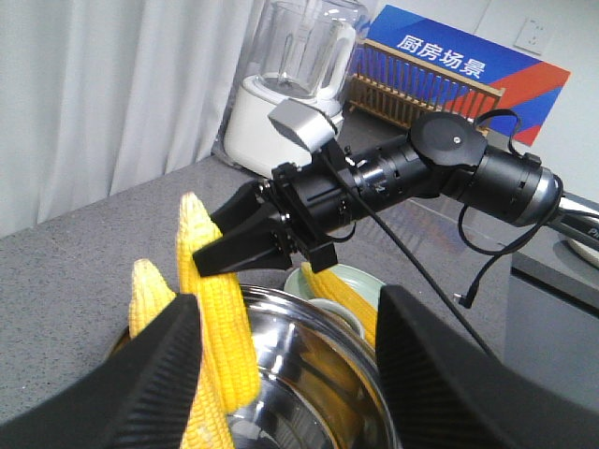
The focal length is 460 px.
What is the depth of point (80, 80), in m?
0.576
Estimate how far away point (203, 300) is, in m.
0.361
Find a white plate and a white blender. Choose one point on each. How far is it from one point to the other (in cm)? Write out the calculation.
White plate: pixel (358, 280), depth ≈ 70.9 cm
White blender: pixel (304, 41), depth ≈ 86.4 cm
Offset in the image plane ≈ 42.9 cm
Depth offset = 86.4 - 70.9 = 15.5 cm
Total distance = sqrt(offset in the image plane^2 + depth offset^2) = sqrt(42.9^2 + 15.5^2) = 45.6 cm
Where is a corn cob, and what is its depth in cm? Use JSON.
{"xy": [325, 284], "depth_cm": 63.6}
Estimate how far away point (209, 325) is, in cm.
36.0
